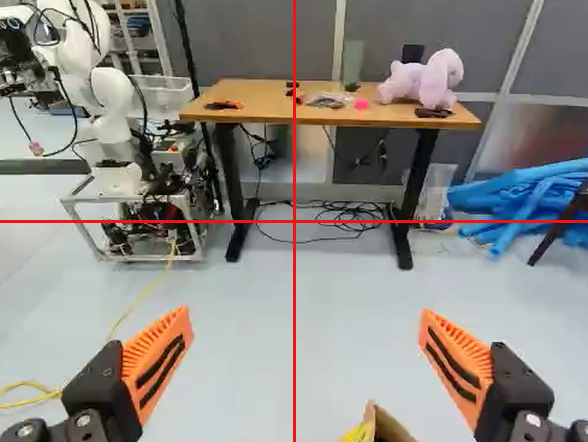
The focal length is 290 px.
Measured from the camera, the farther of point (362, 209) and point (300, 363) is point (362, 209).
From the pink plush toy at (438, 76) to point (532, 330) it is 109 centimetres.
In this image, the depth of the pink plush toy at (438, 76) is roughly 110 centimetres.
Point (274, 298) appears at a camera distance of 127 centimetres.
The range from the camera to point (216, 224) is 172 centimetres.
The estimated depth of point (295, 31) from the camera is 141 centimetres.
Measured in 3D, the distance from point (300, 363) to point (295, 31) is 143 centimetres.
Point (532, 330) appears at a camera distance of 111 centimetres.
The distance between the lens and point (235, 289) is 132 centimetres.
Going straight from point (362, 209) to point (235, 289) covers 97 centimetres.
